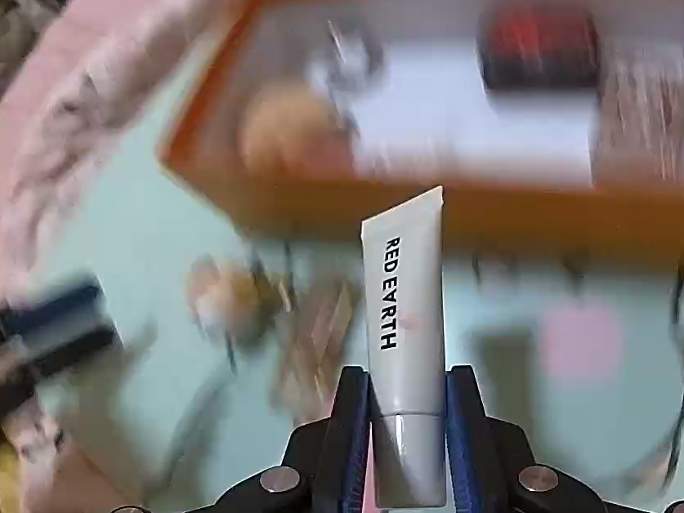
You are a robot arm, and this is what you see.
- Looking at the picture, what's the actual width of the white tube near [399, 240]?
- Somewhere near 0.018 m.
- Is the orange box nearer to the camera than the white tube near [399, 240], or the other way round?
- The white tube.
